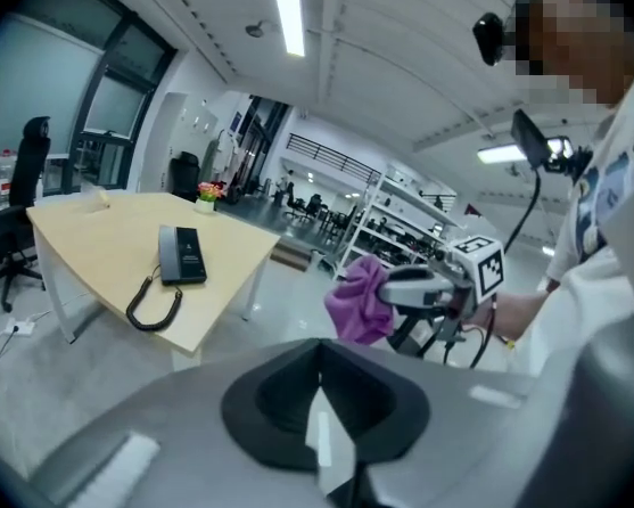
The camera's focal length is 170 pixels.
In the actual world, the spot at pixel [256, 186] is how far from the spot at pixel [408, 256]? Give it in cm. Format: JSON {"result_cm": 417}
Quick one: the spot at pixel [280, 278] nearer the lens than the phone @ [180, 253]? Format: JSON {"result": false}
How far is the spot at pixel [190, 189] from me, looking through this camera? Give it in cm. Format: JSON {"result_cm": 193}
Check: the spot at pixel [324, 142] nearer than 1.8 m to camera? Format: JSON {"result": false}
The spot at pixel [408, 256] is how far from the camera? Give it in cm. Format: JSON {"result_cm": 269}
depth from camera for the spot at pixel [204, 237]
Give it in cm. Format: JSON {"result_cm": 66}
